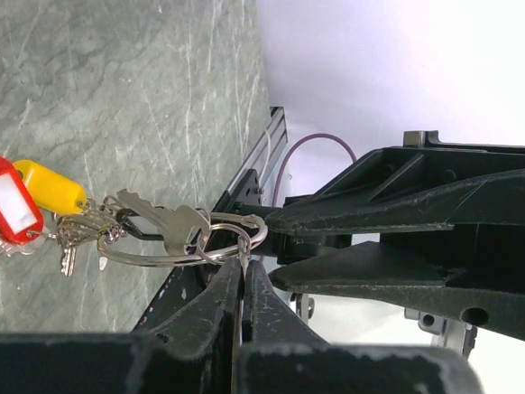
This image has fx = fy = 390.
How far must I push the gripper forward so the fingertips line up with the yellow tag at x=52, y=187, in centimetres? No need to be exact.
7 centimetres.
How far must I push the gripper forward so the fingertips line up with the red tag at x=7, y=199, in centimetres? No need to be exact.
5 centimetres.
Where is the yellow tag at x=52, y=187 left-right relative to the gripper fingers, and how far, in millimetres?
Left 113 millimetres.
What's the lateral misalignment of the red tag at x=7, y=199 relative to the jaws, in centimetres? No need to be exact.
Left 12 centimetres.
